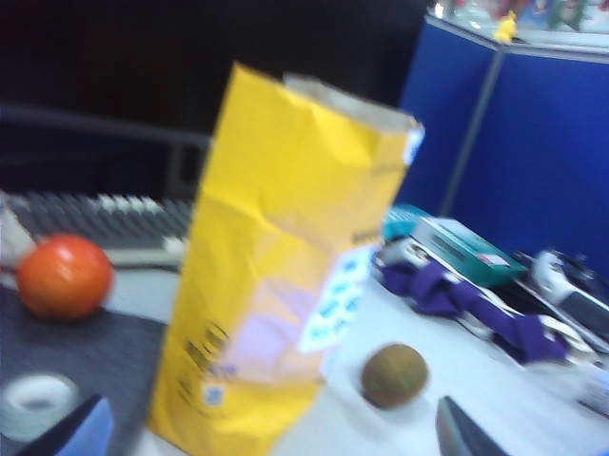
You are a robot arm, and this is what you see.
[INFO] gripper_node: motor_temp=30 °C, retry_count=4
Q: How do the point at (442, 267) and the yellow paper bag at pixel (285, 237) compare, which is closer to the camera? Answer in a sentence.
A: The yellow paper bag at pixel (285, 237) is the nearer one.
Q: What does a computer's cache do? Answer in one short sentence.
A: It keeps often-used data close at hand so it can be fetched faster.
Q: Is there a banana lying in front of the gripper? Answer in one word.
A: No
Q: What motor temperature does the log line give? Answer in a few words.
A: 30 °C
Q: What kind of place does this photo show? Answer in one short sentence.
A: It shows an office desk with a blue partition beside it.
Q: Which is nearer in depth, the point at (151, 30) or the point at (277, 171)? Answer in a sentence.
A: The point at (277, 171) is nearer.
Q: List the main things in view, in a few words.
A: Yellow paper bag, red round fruit, brown round fruit, keyboard, purple and white cloth, teal box
